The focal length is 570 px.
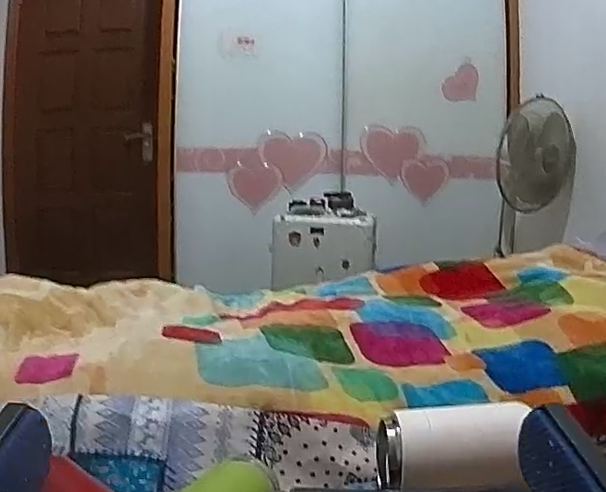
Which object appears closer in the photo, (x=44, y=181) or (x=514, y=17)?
(x=514, y=17)

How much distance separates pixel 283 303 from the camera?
48.52 inches

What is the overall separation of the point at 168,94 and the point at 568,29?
1.64 meters

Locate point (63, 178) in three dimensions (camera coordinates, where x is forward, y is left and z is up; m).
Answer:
(2.722, 1.233, 0.350)

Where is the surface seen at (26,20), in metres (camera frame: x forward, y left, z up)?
(2.560, 1.449, 1.190)

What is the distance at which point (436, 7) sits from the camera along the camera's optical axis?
7.535ft

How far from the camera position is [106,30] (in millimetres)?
2644

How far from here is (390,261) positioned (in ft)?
7.89

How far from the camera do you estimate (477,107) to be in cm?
239.3

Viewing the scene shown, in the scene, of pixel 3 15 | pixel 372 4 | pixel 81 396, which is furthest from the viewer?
pixel 3 15

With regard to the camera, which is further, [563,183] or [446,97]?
[446,97]

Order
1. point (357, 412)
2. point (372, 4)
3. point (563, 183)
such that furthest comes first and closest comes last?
point (372, 4)
point (563, 183)
point (357, 412)

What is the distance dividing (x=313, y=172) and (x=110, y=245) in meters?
1.18

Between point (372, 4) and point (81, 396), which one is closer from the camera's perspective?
point (81, 396)

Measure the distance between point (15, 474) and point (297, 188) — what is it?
225.4cm

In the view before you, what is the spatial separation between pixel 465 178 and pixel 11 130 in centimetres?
226.4

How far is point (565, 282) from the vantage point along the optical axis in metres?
1.18

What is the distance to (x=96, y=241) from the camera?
279.4 cm

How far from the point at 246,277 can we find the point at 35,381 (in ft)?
5.46

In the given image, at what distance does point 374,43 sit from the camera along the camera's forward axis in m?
2.28

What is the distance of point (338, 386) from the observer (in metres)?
0.78

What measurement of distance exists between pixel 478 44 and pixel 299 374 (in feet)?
6.80

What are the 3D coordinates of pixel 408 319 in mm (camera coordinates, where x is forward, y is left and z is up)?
(1047, -198, -137)
